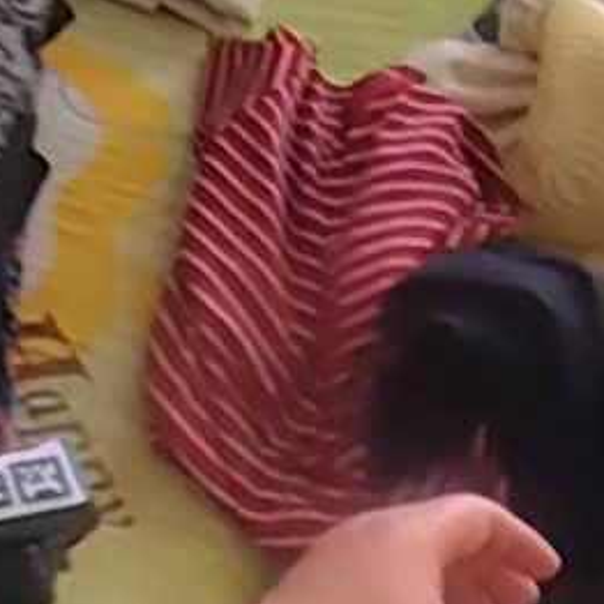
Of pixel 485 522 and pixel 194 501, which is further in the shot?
pixel 194 501

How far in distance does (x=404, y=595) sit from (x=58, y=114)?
1.331ft

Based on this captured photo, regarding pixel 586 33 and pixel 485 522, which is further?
pixel 586 33

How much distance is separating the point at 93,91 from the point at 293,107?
0.12m

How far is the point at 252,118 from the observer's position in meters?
0.72

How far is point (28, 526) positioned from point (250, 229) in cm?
32.9

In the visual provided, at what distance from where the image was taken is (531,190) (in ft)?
2.36

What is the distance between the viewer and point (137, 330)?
680 millimetres

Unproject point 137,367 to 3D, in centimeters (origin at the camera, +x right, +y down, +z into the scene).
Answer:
(-8.0, 3.2, 66.1)

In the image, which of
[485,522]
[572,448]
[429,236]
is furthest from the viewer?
[429,236]

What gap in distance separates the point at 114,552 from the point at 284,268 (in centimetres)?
16.2

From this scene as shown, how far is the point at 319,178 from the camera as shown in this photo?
71.4cm

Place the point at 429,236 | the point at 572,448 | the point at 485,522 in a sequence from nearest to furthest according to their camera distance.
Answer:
the point at 485,522, the point at 572,448, the point at 429,236

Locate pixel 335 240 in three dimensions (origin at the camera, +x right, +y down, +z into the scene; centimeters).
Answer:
(1.6, -3.0, 68.2)

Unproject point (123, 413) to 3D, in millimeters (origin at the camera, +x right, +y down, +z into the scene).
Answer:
(-84, 53, 648)

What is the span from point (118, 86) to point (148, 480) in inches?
9.66

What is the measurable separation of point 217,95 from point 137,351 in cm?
16.4

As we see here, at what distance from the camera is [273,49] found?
741mm

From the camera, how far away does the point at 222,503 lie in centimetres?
63.4

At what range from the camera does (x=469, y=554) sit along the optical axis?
0.48 meters

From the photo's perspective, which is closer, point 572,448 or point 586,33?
point 572,448

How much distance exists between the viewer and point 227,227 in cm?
70.2

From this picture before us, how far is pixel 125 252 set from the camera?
2.319 ft
